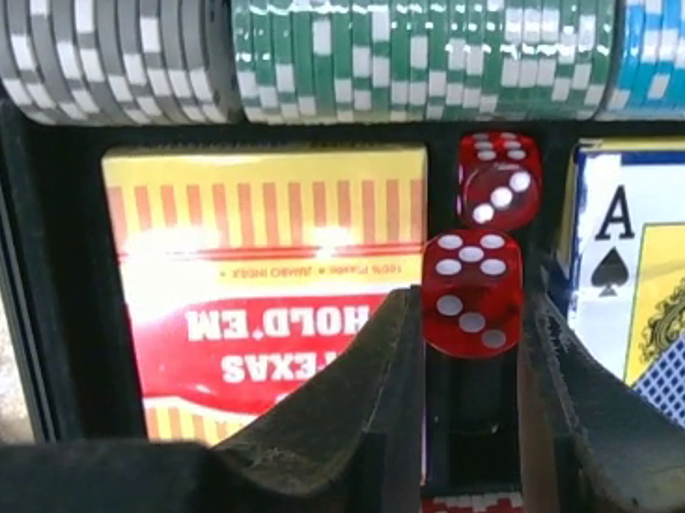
Prompt: Can you tell how far the spot at <181, 278> is from the camera? Tell me briefly.
Response: 182 millimeters, roughly.

Prompt: Is the spot at <284, 340> at less than 110 millimeters from the camera? Yes or no?
Response: No

Prompt: Does the camera see the spot at <69, 193> at a greater distance than the spot at <391, 6>? Yes or no?
Response: Yes

Prompt: What's farther from the viewpoint: the spot at <183, 433> or the spot at <420, 163>? Tell me briefly.
Response: The spot at <183, 433>, by depth.

Prompt: Between the spot at <284, 340> and the spot at <181, 278>, how far is it? Tell me briefly.
Response: Looks like 26 millimeters.

Prompt: Depth estimate for the spot at <420, 107>, please. Tell me briefly.
Response: Around 150 millimeters.

Prompt: Not the pixel distance, the real one: how far is the spot at <183, 433> from the spot at <69, 193>? Tell me briefly.
Response: Close to 65 millimeters.

